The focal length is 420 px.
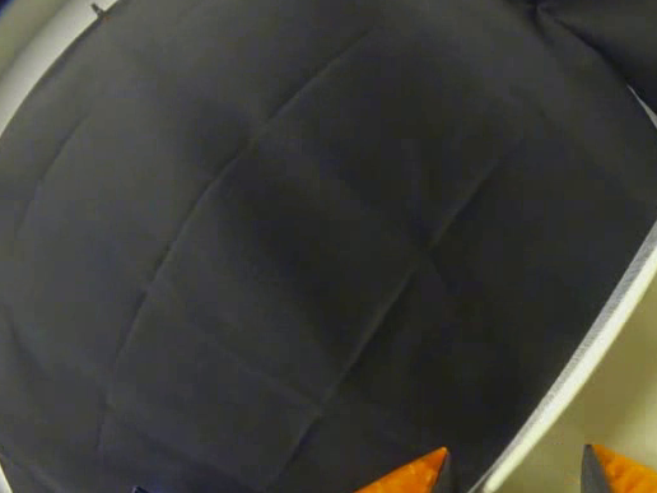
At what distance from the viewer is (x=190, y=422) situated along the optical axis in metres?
0.746

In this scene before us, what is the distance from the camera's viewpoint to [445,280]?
2.393 ft

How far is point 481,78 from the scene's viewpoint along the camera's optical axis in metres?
0.703

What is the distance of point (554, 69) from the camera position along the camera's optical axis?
0.669 metres

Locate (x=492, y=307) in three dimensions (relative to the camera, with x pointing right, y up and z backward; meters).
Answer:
(0.294, -0.128, -0.709)

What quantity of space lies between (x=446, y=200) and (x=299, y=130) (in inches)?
12.13

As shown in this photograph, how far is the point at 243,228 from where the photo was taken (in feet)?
2.412

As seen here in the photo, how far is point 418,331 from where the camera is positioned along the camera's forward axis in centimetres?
72.5

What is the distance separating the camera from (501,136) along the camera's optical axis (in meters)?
0.706

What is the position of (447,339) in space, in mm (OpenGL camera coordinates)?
(211, -194, -721)

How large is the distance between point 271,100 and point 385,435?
740 mm

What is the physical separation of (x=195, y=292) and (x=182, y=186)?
21.2cm

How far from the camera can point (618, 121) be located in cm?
65.6

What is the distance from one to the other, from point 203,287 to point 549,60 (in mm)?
804

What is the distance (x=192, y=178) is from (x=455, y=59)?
540mm

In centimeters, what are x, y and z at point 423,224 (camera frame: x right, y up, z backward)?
(16.8, 4.5, -73.7)

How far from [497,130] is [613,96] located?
26.9 centimetres

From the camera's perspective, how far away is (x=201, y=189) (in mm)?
741
